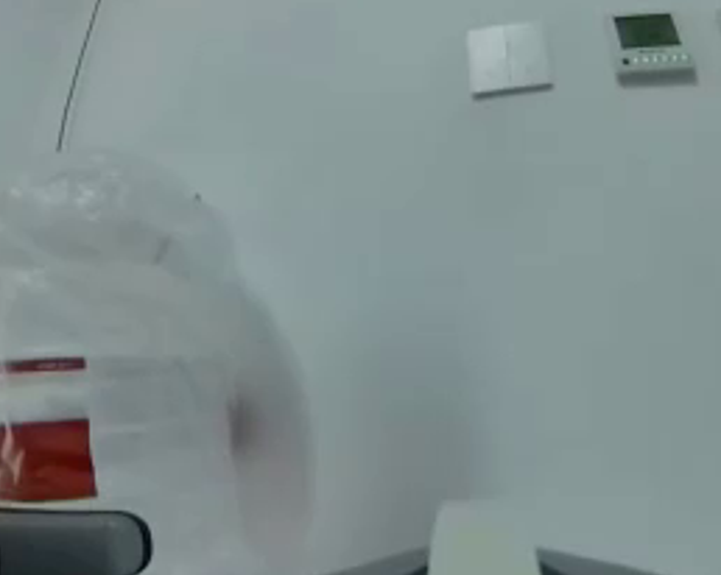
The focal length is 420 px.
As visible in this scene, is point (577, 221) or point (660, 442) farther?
point (577, 221)

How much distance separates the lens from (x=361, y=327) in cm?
43.2

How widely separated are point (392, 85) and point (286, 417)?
1.284 ft

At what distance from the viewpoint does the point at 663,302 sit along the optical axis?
31.0cm

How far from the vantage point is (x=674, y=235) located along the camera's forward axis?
0.316 metres

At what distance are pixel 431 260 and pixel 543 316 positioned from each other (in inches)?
4.84

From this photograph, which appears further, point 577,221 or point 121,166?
point 577,221

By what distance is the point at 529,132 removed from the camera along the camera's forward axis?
1.304 feet

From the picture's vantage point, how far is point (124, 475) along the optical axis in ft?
0.947

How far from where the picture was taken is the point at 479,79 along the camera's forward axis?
434mm

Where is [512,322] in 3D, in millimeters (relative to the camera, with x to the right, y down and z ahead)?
(138, 31, 367)

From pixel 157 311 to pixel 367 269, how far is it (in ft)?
0.666

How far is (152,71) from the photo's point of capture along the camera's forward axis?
705mm

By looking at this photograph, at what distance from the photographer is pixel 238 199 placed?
54.0cm

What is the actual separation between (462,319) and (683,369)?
210mm

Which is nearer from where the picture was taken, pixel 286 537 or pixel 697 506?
pixel 697 506

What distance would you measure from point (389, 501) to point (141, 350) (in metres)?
0.259

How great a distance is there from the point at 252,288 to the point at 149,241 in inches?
7.89

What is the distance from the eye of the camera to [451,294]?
0.398 metres

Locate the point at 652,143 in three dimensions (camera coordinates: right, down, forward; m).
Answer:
(0.275, -0.152, 0.341)

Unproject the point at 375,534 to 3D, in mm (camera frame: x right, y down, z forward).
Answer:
(5, 245, 383)
